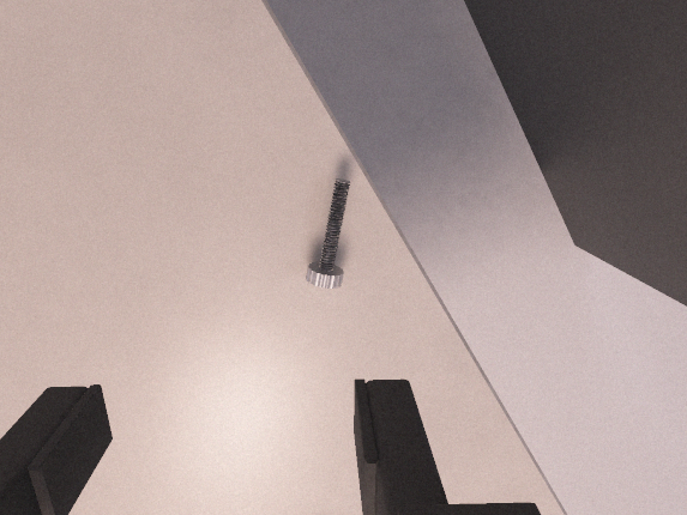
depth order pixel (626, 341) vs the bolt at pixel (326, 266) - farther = pixel (626, 341)
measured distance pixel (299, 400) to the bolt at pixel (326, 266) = 93 mm
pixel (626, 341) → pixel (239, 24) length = 1197 mm
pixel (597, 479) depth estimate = 1254 mm
